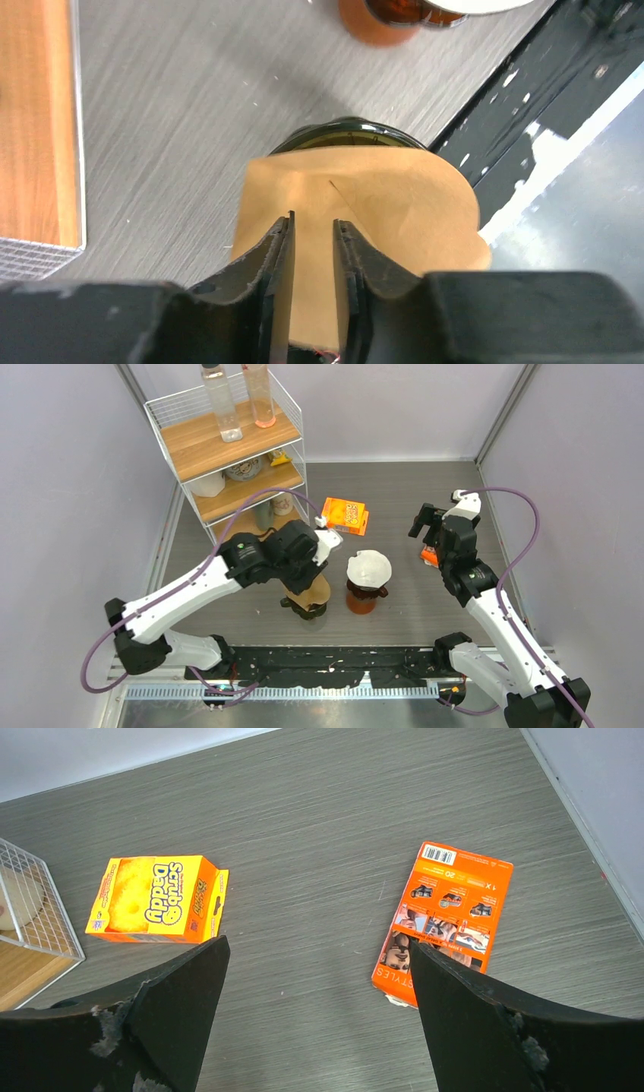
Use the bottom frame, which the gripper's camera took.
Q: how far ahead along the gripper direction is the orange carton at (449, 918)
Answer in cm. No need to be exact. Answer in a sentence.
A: In the gripper's forward direction, the gap from the tips to the orange carton at (449, 918) measures 13 centimeters.
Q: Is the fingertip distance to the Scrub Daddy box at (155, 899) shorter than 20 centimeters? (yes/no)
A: No.
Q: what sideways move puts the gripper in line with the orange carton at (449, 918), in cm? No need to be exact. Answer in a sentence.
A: For the fingers to line up with the orange carton at (449, 918), the hand should shift 13 centimeters to the right.
